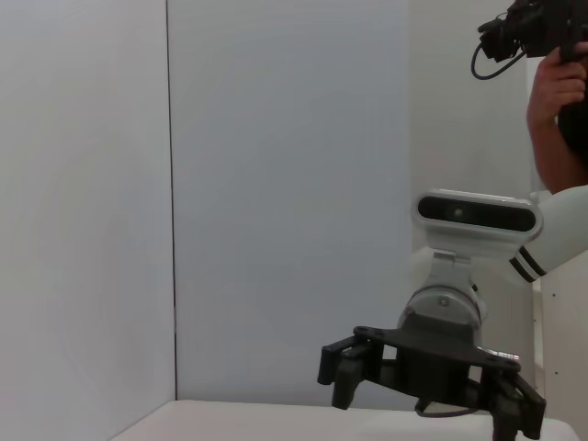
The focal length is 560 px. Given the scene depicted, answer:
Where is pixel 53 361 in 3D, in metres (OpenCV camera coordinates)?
(-0.251, 0.149, 0.607)

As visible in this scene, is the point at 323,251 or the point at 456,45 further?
the point at 456,45

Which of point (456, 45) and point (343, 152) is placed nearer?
point (343, 152)

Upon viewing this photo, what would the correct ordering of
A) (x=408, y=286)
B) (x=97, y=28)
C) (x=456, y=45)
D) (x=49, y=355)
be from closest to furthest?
(x=49, y=355), (x=97, y=28), (x=408, y=286), (x=456, y=45)

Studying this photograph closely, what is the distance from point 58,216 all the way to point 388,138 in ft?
1.56

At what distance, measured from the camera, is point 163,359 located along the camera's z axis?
84.5 cm

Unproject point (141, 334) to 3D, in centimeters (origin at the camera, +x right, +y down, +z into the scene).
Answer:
(-20.4, 15.6, 78.6)

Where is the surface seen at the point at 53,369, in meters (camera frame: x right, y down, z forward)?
(-0.251, 0.158, 0.607)

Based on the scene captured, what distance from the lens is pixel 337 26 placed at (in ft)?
2.81

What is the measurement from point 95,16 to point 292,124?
313mm

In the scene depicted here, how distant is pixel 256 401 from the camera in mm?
859

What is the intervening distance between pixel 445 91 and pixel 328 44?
861 mm

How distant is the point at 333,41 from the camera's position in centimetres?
85.6

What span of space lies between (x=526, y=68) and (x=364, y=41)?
93.3 cm

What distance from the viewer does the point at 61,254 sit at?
62.2 centimetres

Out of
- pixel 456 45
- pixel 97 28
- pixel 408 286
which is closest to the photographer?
pixel 97 28

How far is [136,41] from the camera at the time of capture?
0.80 meters

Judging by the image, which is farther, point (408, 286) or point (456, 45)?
point (456, 45)

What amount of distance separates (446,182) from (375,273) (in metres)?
0.86

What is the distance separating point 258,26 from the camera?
873 mm

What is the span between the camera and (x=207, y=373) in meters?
0.88

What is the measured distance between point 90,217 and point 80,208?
0.02 m

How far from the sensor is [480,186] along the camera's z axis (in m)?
1.60
